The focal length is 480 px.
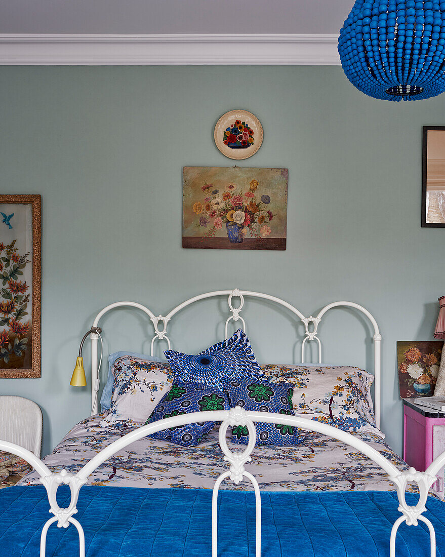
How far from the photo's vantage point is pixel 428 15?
123 centimetres

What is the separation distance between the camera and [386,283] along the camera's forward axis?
276 centimetres

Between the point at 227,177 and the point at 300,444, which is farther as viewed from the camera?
the point at 227,177

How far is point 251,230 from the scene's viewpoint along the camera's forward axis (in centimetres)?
275

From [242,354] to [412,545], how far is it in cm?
140

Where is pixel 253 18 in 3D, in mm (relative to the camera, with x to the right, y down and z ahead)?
(160, -1345, 2492)

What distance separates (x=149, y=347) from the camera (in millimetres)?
2770

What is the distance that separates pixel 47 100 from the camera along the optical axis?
9.11 ft

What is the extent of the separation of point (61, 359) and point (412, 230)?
216cm

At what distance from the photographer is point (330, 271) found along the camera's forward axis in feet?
9.09

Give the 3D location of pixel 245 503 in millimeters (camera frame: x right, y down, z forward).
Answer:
(65, 624, 1336)

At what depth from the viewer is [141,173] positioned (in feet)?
9.09

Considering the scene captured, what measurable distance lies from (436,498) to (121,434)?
1.28m

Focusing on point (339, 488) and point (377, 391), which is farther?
point (377, 391)

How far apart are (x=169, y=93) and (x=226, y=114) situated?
0.35m

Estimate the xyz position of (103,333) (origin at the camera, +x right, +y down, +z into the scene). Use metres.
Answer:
(-0.69, 0.32, 2.77)

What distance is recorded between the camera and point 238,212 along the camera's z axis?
2.75m

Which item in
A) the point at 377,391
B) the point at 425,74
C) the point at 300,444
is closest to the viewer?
the point at 425,74

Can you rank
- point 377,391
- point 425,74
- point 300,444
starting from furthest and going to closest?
point 377,391 > point 300,444 > point 425,74

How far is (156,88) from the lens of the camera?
2770mm

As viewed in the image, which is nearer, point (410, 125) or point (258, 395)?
point (258, 395)

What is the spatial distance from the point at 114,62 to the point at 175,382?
183 cm

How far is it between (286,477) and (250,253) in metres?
1.40
